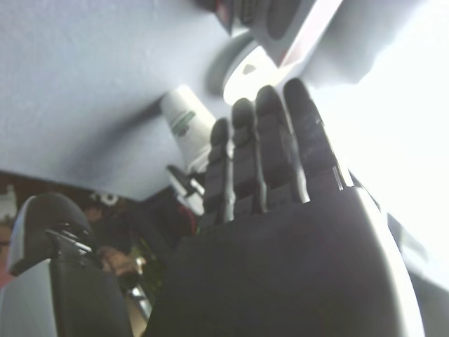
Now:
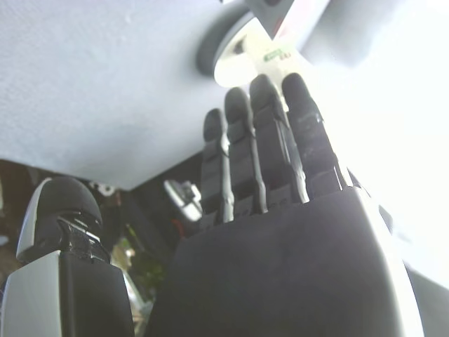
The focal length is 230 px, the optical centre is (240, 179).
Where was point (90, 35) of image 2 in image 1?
[116, 68]
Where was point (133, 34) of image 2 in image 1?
[152, 65]
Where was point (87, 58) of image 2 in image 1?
[112, 87]
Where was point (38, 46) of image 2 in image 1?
[72, 80]
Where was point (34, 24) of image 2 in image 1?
[70, 63]
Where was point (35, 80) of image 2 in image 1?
[66, 108]
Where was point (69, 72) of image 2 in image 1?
[96, 100]
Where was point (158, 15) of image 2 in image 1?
[174, 49]
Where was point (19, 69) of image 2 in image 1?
[54, 100]
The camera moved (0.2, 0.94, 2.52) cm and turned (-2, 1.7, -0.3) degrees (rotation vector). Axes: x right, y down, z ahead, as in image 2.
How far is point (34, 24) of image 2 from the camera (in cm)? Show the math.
Same point in image 1: (70, 63)
Lens distortion: too large to triangulate
Estimated depth ≈ 19.1 cm
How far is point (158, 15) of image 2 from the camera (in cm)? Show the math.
Same point in image 1: (174, 49)
Lens distortion: small
Without the rotation = (174, 49) rotated by (2, -1.7, 0.3) degrees = (166, 37)
Parallax in y = 37 - 15 = 22 px
Pixels from centre = 37 - 179 = -142 px
Depth = (focal length × move down - pixels from centre × move ahead) / parallax = (230 × 0.94 - (-142) × 2.52) / 22 = (216.2 - (-357.84)) / 22 = 574.04 / 22 = 26.1 cm
